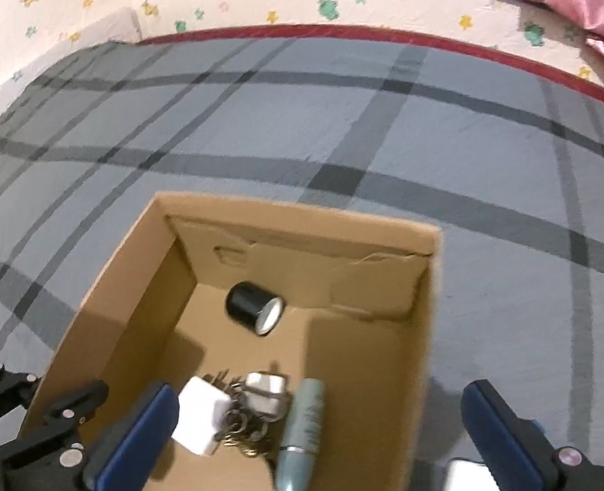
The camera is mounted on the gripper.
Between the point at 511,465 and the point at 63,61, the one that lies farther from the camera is the point at 63,61.
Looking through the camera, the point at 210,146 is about 508 millimeters away.
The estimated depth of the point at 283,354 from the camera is 275 millimeters.
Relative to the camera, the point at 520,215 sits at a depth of 351 millimeters.
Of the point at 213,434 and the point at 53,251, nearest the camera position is the point at 213,434.
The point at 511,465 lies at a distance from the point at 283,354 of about 226 millimeters.
